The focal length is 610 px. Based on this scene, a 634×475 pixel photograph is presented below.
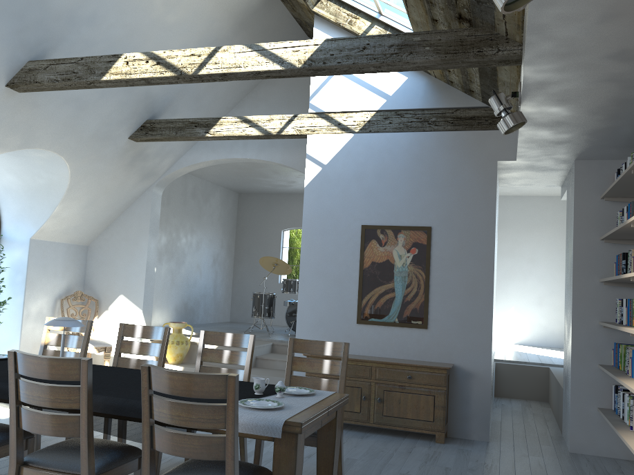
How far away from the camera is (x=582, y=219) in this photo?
5.93 m

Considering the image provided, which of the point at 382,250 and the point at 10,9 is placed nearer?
the point at 10,9

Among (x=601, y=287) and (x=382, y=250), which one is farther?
(x=382, y=250)

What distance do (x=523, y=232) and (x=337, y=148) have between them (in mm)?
6768

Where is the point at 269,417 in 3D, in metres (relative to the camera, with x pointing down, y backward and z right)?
(0.89, -3.04, -0.24)

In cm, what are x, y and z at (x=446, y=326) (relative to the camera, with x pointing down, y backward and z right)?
(90, -621, 130)

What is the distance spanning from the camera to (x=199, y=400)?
3.33m

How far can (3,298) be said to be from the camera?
26.2 ft

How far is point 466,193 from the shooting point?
20.6ft

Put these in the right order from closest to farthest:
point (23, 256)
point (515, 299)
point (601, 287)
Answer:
point (601, 287)
point (23, 256)
point (515, 299)

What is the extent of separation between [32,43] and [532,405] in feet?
23.8

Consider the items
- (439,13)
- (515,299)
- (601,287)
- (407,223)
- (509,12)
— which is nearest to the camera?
(509,12)

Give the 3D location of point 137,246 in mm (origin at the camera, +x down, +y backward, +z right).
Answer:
(124, -8804, -2596)

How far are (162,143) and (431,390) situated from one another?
4.73 meters

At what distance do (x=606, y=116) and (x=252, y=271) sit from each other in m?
10.1

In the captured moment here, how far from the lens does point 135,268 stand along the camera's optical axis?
345 inches

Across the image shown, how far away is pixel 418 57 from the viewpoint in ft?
14.9

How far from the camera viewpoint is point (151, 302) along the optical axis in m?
8.88

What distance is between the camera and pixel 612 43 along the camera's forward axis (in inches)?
129

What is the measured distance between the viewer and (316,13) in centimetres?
688

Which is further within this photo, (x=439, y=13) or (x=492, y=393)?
(x=492, y=393)

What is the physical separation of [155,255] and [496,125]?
5.18 meters

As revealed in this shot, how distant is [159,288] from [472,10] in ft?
26.8
